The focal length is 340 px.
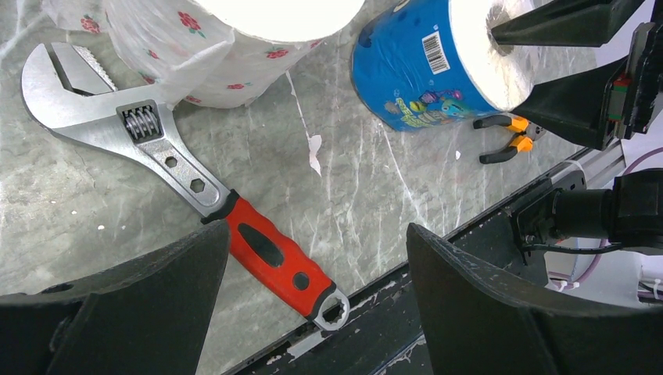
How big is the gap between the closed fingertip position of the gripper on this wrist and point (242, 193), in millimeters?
105

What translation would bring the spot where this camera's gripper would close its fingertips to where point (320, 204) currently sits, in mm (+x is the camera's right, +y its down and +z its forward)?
(-2, -6, 121)

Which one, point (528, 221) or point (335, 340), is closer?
point (335, 340)

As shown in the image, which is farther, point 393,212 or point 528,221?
point 528,221

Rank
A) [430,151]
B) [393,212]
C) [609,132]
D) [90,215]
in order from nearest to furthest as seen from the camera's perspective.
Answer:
[90,215] < [609,132] < [393,212] < [430,151]

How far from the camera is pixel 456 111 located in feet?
0.817

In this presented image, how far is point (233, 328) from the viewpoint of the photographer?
0.752 ft

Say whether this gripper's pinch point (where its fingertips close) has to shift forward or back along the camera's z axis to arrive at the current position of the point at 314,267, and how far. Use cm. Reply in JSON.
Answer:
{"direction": "forward", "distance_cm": 9.9}

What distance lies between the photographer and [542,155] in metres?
0.462

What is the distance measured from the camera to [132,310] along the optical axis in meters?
0.075

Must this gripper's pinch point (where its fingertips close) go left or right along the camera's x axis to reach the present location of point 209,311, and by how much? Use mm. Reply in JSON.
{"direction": "left", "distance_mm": 39}

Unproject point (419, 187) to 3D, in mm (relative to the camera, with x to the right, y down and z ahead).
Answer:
(87, -2, 331)

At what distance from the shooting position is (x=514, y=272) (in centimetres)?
40.5

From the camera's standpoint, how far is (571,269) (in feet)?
1.583

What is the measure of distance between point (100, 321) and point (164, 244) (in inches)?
6.17

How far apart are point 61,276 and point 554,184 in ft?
1.785

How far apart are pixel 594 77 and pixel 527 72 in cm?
5.1

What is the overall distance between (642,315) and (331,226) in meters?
0.237

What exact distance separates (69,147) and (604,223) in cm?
50.9

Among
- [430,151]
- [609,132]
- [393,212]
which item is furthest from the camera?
[430,151]

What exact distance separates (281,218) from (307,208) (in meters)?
0.023

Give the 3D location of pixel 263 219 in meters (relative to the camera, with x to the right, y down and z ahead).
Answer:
(-0.046, 0.020, 0.231)

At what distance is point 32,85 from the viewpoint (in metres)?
0.168

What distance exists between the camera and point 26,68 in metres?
0.168

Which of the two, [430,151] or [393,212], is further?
[430,151]

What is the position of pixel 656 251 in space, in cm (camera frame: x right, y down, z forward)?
(33.9, 6.5, 34.8)

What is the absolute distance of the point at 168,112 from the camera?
20.2cm
